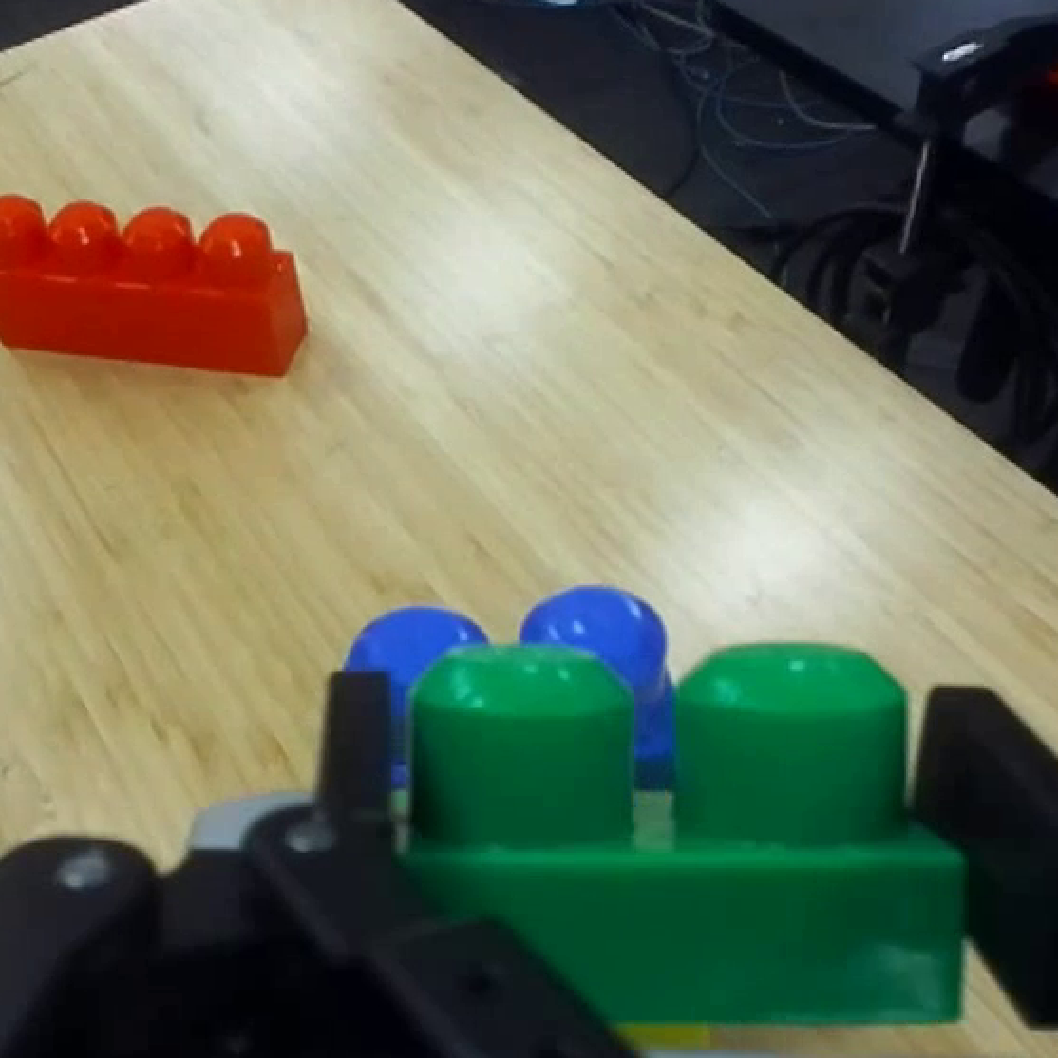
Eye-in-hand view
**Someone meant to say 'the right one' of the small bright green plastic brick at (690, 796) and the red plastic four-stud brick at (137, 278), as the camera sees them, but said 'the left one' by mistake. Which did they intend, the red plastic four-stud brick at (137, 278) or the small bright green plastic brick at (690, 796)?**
the small bright green plastic brick

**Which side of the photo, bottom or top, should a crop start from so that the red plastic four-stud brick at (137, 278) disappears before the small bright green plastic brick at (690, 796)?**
top

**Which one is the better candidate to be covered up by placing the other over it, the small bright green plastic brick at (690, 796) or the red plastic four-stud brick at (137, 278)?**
the small bright green plastic brick

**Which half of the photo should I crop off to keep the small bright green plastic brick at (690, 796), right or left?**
left

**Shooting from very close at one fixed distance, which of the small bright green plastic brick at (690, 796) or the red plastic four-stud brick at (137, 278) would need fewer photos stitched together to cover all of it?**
the small bright green plastic brick

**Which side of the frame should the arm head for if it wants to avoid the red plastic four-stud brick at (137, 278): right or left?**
right

